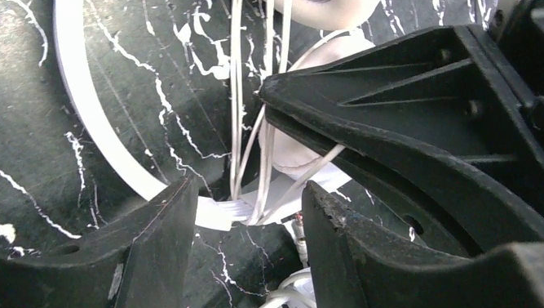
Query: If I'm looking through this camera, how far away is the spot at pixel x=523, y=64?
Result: Approximately 0.124 metres.
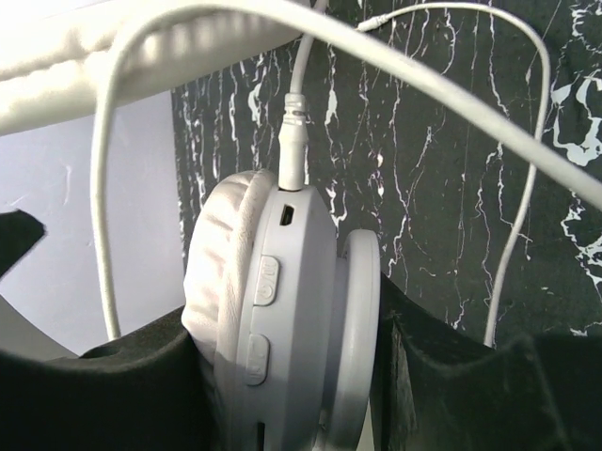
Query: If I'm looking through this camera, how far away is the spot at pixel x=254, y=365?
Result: Approximately 0.082 metres.
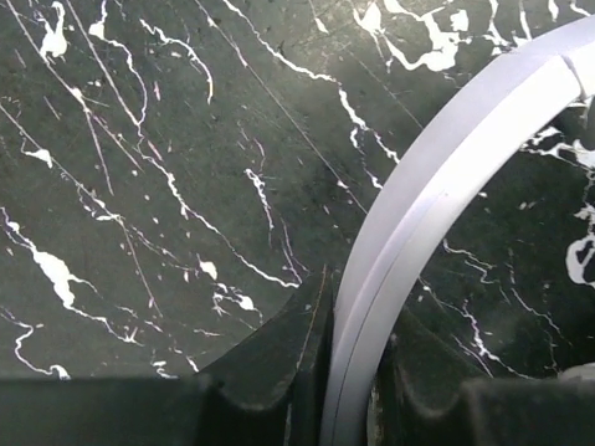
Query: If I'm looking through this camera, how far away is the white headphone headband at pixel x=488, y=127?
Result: Approximately 0.079 metres.
